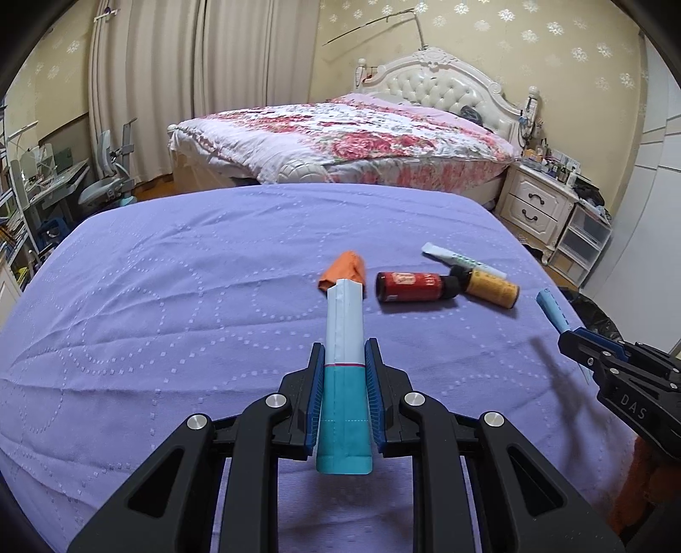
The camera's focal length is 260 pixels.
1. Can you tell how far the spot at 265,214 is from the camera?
approximately 30.7 centimetres
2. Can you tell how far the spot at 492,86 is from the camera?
approximately 136.9 centimetres
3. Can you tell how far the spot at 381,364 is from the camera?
approximately 9.7 centimetres
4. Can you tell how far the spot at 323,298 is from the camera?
approximately 21.0 centimetres
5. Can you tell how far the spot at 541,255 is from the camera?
approximately 149.2 centimetres
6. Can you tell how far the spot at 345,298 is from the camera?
approximately 13.0 centimetres
